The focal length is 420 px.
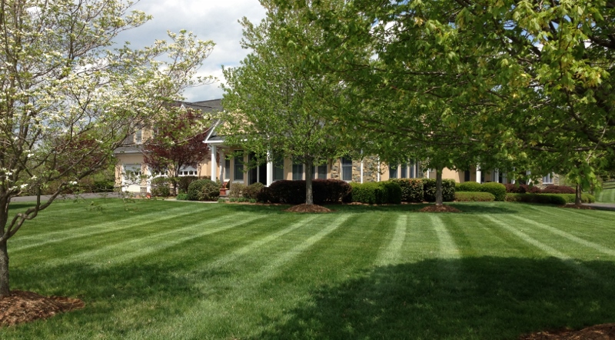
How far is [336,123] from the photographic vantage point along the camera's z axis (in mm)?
5461

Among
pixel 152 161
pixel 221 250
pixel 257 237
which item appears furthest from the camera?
pixel 152 161

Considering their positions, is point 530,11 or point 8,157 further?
point 8,157

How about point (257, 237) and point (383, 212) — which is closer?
point (257, 237)

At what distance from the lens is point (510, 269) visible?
761 cm

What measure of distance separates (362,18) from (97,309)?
5123mm

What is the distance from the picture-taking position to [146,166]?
82.2 ft

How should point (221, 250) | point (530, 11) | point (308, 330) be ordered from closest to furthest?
point (530, 11), point (308, 330), point (221, 250)

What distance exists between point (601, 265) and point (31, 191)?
963cm

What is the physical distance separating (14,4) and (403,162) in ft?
45.2

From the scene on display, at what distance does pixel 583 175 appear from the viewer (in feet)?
11.0

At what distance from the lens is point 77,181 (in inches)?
199

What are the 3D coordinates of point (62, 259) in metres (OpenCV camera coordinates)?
(-4.79, 1.75, 8.15)

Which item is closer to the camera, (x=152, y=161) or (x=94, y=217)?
(x=94, y=217)

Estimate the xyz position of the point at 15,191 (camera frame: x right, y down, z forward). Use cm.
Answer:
(-362, 26, 516)

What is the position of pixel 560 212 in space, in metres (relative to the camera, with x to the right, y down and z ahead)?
(11.54, 1.95, 19.05)

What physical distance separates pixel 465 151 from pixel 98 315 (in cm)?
499

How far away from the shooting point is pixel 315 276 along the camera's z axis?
279 inches

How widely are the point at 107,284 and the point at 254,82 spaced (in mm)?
11091

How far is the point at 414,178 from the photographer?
2477cm

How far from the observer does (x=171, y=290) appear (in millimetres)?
6359

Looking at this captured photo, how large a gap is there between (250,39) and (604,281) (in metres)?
14.9

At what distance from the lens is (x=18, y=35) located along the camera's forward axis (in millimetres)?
5195
